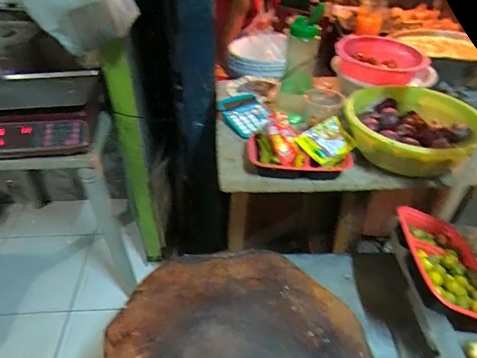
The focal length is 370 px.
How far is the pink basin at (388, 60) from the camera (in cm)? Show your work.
Edges: (337, 55), (430, 60)
True span ≈ 26.5 cm
Span in the image = sqrt((430 - 337)^2 + (60 - 55)^2) = 93 px
Distance = focal length * true span / span in the image = 370 * 26.5 / 93 = 105.4 cm
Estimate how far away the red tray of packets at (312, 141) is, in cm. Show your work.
Edges: (257, 138), (355, 145)
True span ≈ 22.1 cm
Span in the image = sqrt((355 - 257)^2 + (145 - 138)^2) = 98 px
Distance = focal length * true span / span in the image = 370 * 22.1 / 98 = 83.4 cm
